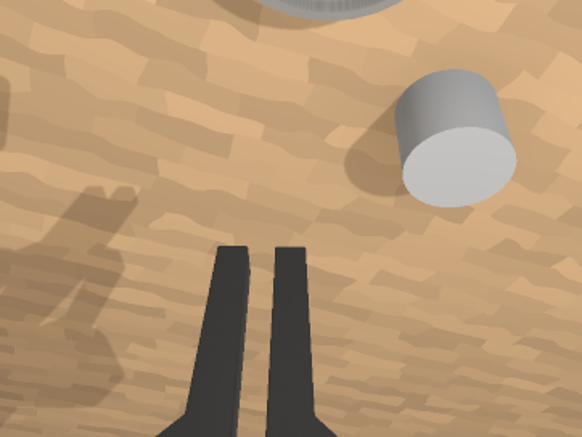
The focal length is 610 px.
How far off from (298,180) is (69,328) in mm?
205

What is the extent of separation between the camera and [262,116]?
10.37 inches

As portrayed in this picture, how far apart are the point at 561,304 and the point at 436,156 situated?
0.624ft

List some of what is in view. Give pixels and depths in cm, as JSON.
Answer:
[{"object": "cylinder", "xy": [454, 138], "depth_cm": 22.3}]

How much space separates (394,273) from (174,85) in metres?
0.168

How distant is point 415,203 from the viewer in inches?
11.90

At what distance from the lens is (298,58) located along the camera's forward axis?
24.1 centimetres

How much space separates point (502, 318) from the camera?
380 mm

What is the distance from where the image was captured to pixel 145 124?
0.881ft

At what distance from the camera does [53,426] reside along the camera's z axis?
0.524m

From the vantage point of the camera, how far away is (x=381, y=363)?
0.428 metres

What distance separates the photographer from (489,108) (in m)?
0.230

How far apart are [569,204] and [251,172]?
0.520 feet

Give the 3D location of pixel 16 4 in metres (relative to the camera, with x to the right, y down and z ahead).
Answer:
(-0.101, -0.080, 0.227)

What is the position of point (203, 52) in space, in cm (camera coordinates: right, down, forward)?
(-3.4, -6.6, 24.0)
